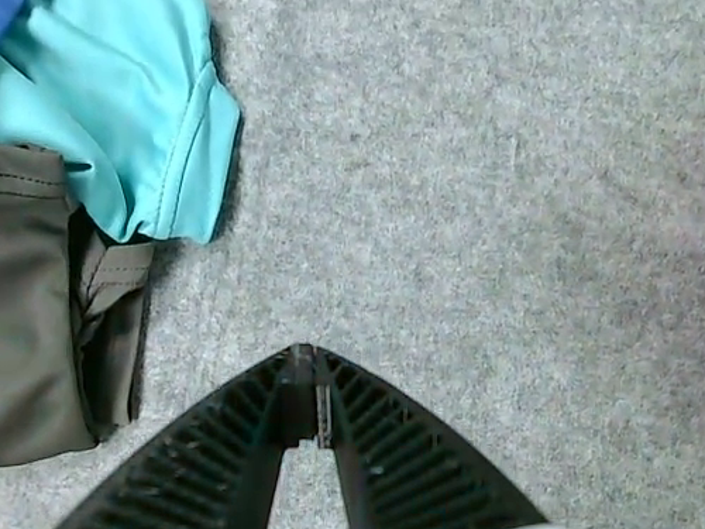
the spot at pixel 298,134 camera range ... 300 mm
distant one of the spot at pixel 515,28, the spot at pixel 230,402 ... The spot at pixel 515,28
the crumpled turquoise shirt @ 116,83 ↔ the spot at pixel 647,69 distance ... 243 mm
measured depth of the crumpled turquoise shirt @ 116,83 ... 282 mm
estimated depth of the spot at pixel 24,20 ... 272 mm
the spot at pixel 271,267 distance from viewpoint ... 297 mm
